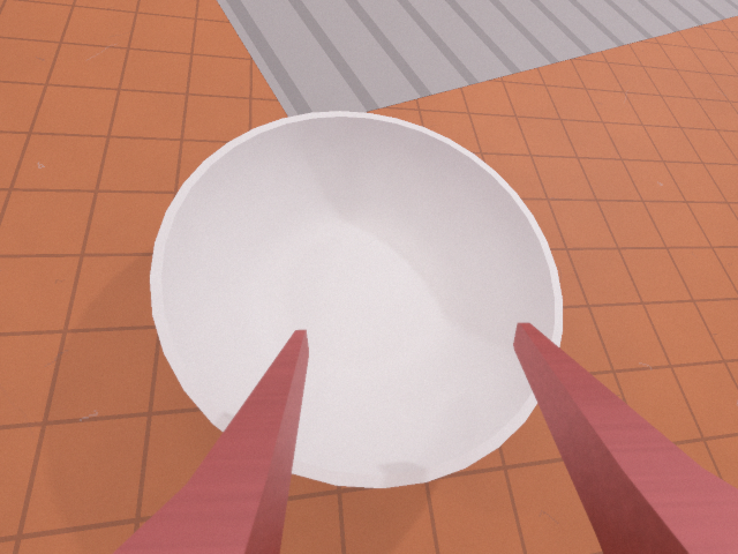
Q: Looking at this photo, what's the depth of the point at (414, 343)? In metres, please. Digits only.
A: 0.152
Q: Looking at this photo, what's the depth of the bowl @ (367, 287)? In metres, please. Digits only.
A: 0.159
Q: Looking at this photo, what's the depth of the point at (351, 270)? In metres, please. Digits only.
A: 0.161
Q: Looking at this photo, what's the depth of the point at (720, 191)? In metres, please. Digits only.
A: 0.234
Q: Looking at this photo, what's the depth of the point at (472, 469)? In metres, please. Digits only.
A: 0.139
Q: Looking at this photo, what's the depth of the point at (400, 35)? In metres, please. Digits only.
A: 0.245
